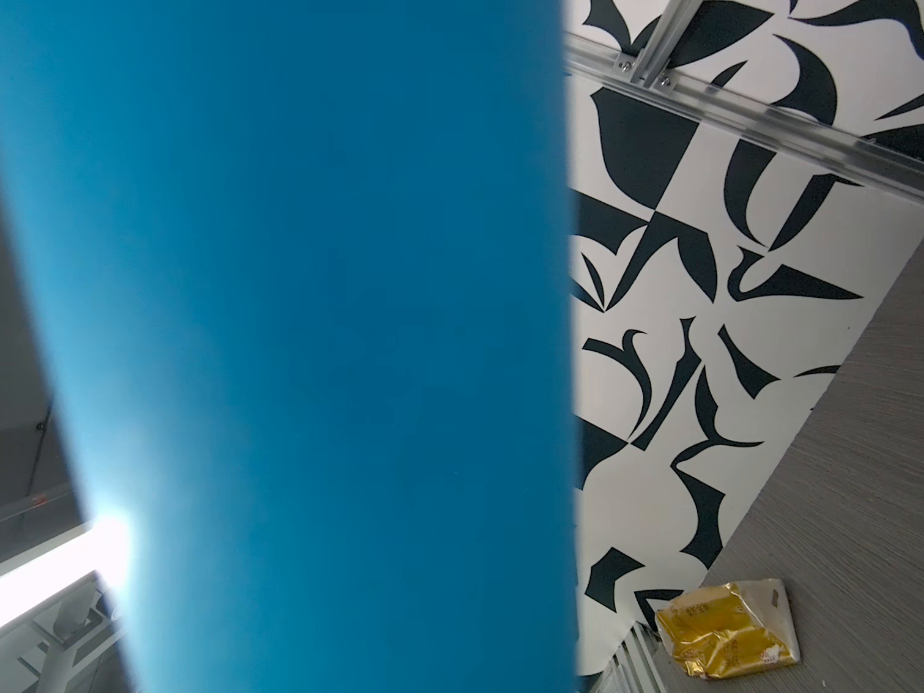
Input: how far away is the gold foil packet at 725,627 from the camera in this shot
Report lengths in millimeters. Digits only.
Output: 519
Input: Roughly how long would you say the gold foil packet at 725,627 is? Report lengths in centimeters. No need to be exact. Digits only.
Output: 16
